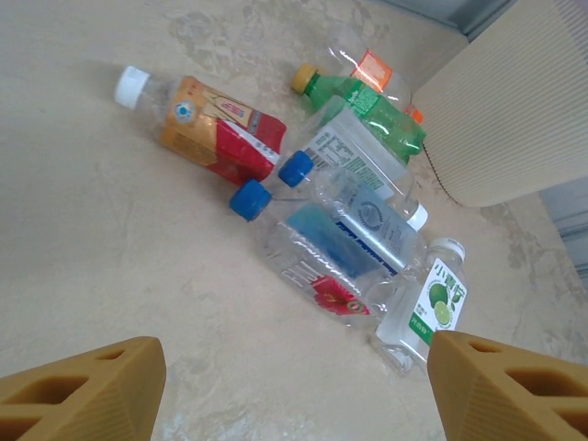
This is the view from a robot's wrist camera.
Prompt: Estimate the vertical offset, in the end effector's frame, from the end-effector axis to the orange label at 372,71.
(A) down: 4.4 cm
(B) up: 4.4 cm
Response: B

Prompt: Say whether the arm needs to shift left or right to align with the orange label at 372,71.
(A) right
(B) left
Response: A

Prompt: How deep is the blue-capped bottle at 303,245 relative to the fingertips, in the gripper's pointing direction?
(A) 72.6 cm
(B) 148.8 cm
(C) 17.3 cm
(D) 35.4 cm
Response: C

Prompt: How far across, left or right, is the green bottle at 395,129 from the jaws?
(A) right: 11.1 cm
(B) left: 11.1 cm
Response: A

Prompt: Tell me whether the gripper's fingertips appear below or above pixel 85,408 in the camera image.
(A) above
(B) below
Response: A

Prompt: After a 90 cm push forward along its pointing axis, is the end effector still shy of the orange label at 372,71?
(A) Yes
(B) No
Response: B

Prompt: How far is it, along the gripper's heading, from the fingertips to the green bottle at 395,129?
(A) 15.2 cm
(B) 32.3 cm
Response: B

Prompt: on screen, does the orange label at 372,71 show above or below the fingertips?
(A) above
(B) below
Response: A

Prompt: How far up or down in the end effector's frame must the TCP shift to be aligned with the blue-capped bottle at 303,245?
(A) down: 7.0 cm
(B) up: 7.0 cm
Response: A

